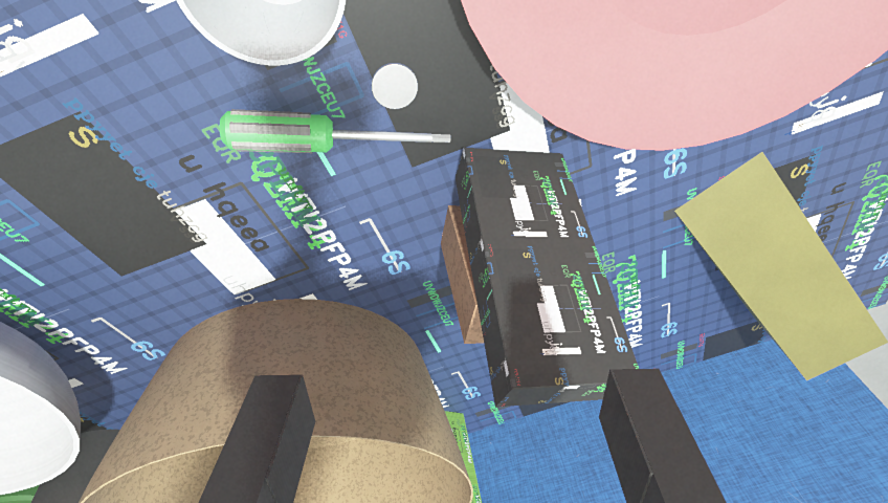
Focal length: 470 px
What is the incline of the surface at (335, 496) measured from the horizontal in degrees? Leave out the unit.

79

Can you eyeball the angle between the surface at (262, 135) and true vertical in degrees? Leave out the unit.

84

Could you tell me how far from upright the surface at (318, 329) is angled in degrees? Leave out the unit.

12

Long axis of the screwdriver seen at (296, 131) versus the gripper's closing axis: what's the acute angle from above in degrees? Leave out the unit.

9

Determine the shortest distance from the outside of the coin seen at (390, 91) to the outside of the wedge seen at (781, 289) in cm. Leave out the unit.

19.7

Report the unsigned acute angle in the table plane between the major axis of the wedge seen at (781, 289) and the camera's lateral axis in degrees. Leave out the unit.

47

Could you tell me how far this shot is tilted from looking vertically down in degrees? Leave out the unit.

43

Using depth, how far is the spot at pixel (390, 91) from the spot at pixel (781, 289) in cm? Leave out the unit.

31.2

